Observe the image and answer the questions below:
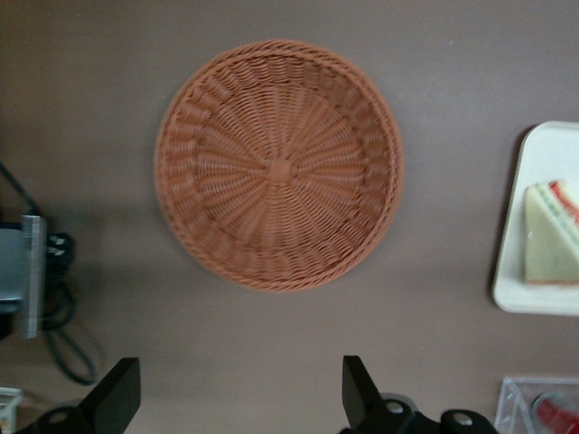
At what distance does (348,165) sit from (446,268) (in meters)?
0.21

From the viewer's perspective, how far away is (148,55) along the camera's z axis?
43.3 cm

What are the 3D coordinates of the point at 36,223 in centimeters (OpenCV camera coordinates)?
(-29.4, 0.3, 40.1)

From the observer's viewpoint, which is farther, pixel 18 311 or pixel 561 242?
pixel 561 242

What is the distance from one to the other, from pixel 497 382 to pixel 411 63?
0.49 m

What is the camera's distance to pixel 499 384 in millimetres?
538

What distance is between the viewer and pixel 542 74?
451 mm

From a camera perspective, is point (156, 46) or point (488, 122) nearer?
point (156, 46)

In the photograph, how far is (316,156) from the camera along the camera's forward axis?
1.478 ft

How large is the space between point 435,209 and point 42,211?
20.93 inches

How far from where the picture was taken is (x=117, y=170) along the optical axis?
0.46 metres

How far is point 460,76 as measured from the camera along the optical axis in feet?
1.47

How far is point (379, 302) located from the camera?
50.7 centimetres

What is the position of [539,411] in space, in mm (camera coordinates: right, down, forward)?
(381, 293, 538)

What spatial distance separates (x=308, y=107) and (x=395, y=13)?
0.521 ft

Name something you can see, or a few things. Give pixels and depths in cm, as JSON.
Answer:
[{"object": "tray", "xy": [536, 298], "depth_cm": 51.0}, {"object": "sandwich", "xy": [551, 232], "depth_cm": 48.6}, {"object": "basket", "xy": [278, 165], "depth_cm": 45.1}]

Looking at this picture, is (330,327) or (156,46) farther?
(330,327)

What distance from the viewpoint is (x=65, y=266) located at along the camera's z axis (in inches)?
18.67
